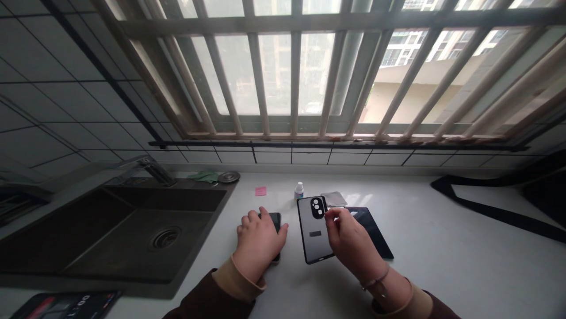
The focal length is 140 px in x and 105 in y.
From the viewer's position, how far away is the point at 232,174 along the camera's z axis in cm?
59.7

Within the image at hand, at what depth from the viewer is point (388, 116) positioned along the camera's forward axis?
0.46 m

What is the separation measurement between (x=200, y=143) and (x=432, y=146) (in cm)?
85.5

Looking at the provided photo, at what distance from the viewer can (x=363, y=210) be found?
44.2cm

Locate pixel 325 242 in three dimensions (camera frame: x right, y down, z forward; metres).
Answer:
(0.085, 0.242, 0.312)

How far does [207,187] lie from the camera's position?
1.841 feet

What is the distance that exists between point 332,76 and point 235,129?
14.33 inches

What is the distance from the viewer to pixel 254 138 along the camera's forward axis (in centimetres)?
52.5

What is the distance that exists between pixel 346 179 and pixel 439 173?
36.5cm

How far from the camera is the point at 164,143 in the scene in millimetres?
544

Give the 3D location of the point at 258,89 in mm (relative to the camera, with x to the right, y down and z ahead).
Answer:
(-82, -272, 411)

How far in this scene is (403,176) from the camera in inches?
22.77

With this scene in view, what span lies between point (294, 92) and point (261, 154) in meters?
0.32

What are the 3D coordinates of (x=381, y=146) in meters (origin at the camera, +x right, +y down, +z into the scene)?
(0.343, -0.068, 0.513)

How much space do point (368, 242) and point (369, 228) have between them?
0.474ft

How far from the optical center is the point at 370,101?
8.169 feet

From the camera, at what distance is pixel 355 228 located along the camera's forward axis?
277mm
